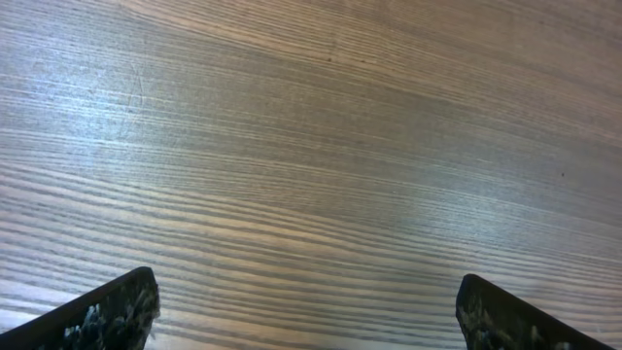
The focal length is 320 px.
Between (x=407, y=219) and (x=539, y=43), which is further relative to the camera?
(x=539, y=43)

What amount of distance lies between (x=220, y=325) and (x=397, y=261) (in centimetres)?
15.4

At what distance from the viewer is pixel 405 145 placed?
0.907ft

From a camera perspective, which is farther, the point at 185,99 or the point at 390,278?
the point at 390,278

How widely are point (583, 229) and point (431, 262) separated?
0.18 metres

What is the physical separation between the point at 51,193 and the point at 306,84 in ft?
0.66

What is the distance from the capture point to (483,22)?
0.30 m

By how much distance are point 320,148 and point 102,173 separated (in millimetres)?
162

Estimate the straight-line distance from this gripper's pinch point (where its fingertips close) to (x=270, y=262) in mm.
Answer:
161

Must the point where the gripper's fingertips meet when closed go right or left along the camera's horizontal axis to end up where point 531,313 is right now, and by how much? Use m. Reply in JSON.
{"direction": "right", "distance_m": 0.049}

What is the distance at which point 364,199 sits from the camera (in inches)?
10.52

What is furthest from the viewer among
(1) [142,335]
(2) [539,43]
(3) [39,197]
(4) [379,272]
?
(2) [539,43]

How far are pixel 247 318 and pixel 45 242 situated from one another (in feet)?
0.50

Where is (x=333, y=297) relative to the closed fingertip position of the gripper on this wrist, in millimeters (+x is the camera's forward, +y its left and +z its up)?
(165, -19, -67)

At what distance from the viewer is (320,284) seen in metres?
0.26

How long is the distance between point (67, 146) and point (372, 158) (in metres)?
0.23

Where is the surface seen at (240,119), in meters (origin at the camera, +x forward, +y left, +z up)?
(0.246, 0.056, 0.044)

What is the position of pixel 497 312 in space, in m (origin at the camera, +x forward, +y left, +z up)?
(0.077, -0.045, -0.034)

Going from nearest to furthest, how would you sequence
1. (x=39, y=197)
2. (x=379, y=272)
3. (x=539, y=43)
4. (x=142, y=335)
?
(x=142, y=335) < (x=39, y=197) < (x=379, y=272) < (x=539, y=43)

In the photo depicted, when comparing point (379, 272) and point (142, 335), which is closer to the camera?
point (142, 335)

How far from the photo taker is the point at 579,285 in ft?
1.04

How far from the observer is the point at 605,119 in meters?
0.33

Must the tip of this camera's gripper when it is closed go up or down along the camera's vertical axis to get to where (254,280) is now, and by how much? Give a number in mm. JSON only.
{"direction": "down", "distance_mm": 48}

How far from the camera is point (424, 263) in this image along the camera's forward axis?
27.9cm

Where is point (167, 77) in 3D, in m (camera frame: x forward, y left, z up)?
(0.234, 0.108, 0.074)

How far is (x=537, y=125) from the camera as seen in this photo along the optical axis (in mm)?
309

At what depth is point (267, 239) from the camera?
0.25 m
